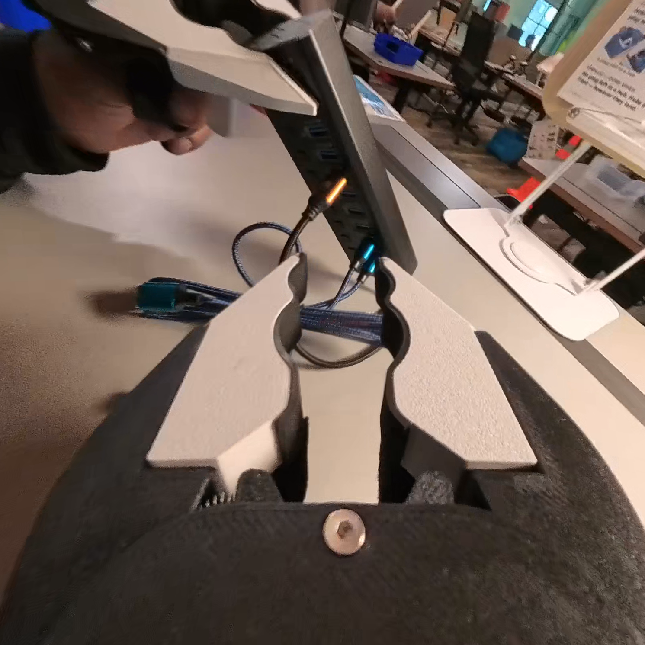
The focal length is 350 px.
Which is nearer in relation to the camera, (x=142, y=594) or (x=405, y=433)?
(x=142, y=594)

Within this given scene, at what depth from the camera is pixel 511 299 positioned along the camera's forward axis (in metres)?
0.376

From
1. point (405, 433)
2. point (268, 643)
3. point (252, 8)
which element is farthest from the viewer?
point (252, 8)

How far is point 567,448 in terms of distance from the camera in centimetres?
6.7

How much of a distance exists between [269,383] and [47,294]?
0.686ft

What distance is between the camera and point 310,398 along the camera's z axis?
0.230 m

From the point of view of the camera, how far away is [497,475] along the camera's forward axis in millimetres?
63

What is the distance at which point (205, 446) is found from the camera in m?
0.070

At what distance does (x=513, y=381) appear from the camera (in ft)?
0.262

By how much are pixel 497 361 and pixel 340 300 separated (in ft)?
0.615

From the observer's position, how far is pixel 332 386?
240 millimetres

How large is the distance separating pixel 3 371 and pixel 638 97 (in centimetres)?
60.0

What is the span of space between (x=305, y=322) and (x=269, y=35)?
0.483 ft

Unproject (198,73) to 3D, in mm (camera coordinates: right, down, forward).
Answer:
(-53, -108, 145)

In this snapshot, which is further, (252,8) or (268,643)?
(252,8)

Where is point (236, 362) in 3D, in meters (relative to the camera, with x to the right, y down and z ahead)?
(-0.020, 0.009, 0.087)

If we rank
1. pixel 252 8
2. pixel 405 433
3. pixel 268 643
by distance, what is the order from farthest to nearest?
pixel 252 8 > pixel 405 433 > pixel 268 643

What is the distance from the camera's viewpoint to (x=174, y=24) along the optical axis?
5.64 inches

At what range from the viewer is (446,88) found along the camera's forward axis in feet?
7.449

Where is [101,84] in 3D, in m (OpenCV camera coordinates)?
(-0.113, -0.123, 0.176)

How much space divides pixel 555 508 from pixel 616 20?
56.5cm
